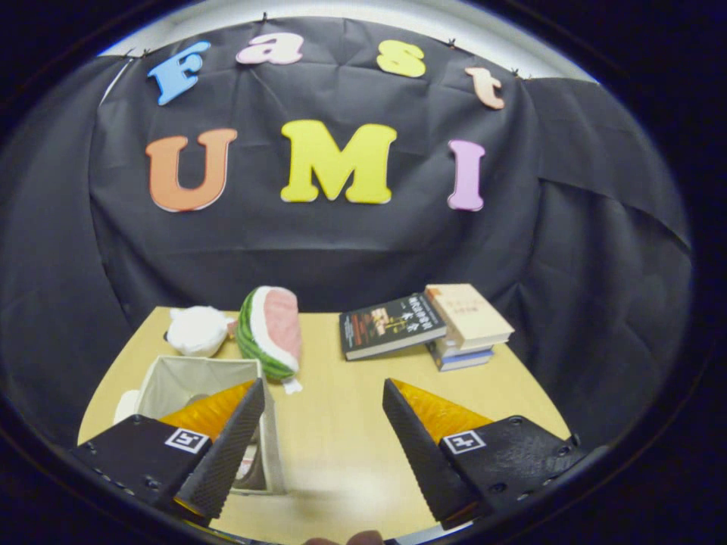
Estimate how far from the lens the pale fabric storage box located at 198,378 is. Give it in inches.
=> I'd estimate 13.2 in.
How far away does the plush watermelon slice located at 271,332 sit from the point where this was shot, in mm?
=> The plush watermelon slice located at 271,332 sits about 464 mm away.
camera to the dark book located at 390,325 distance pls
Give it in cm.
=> I'd say 60.9 cm.
